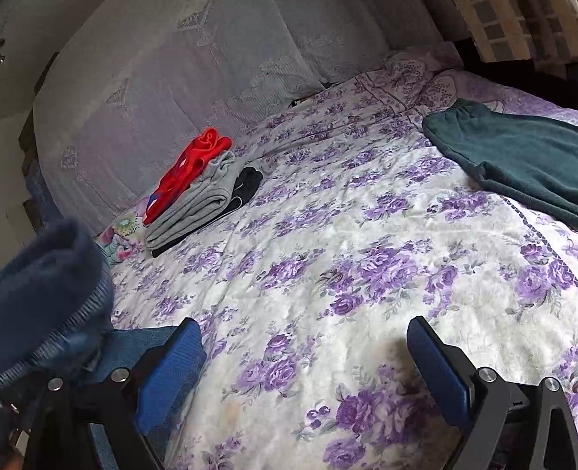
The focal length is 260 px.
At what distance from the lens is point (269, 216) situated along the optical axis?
0.370m

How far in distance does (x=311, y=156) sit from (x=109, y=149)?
96.6 cm

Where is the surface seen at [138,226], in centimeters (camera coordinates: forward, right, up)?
(69.0, -44.7, 2.8)

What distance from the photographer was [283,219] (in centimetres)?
33.6

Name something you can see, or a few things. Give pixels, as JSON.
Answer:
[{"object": "lifted jeans", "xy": [46, 293]}]

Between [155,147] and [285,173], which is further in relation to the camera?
[155,147]

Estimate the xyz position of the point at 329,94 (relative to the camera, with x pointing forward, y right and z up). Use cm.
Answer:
(68.5, 11.3, 41.2)

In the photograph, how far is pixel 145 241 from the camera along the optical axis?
1.744 ft

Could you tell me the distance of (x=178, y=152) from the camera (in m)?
0.947

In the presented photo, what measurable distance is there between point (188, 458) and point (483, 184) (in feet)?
0.936

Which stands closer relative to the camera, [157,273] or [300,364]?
[300,364]

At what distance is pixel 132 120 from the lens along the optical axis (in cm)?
88.0

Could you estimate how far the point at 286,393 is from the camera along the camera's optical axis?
11.8 cm

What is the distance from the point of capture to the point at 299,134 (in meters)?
0.673

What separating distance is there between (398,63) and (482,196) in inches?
23.60

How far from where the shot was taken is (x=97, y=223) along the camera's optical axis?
1144mm

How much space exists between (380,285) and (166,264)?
404 millimetres

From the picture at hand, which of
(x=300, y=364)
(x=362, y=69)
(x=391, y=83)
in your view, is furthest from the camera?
(x=362, y=69)
